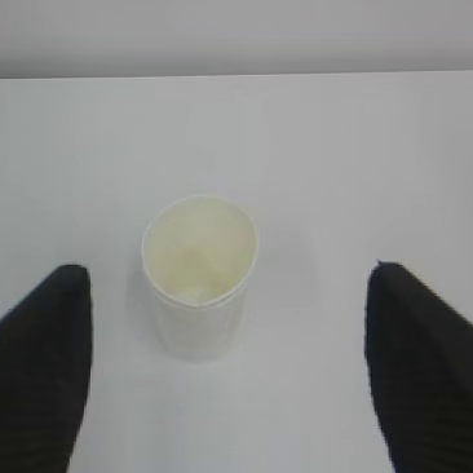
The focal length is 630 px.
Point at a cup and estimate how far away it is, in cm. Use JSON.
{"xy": [200, 242], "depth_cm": 40.6}
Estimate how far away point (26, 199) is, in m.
0.487
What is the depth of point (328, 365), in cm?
40.1
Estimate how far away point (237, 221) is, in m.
0.381
